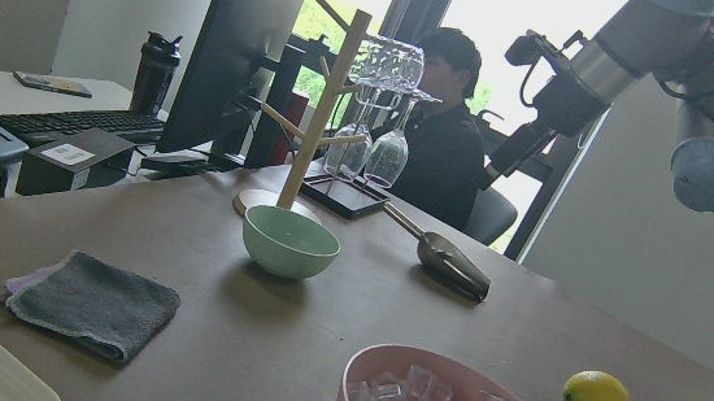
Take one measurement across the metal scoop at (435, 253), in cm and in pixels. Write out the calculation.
Physical size ≈ 24.0 cm
Edge pixels: (385, 203), (482, 299)
Size in pixels = √((482 − 385)² + (299 − 203)²) = 136 px
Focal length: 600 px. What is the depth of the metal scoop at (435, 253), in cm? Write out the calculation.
Depth = focal length × physical size ÷ size in pixels = 600 × 24.0 ÷ 136 = 105.9 cm
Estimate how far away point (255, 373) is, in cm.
57.5
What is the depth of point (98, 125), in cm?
122.9
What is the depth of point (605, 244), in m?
2.247
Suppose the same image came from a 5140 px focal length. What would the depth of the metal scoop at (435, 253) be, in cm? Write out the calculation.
Depth = focal length × physical size ÷ size in pixels = 5140 × 24.0 ÷ 136 = 907.1 cm
